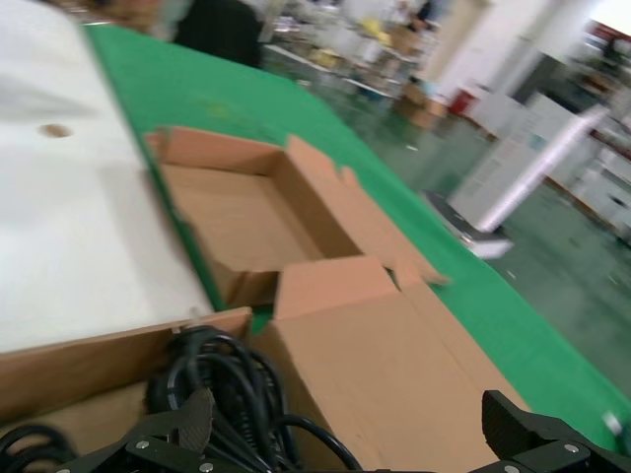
Camera-wise, the surface at (172, 255) or the surface at (532, 71), which is closer?
the surface at (172, 255)

Can you tell how far the lid located at (394, 366) is from the camera?
1.2 feet

Please estimate how far the lid located at (394, 366) lies from the surface at (553, 281).
11.8 feet

Depth check: which is nearer the camera, the surface at (481, 48) or the surface at (258, 38)?
the surface at (258, 38)

Is the surface at (209, 101) less than 1 foot away from where the picture was taken? Return a boolean.
false

Which is nearer to us in this shot, the surface at (553, 281) or the surface at (121, 306)?
the surface at (121, 306)

How far is it from the surface at (172, 255) over to the surface at (209, 101)?
1.4 feet

distance the surface at (258, 38) and the surface at (121, 306)
7.4 feet

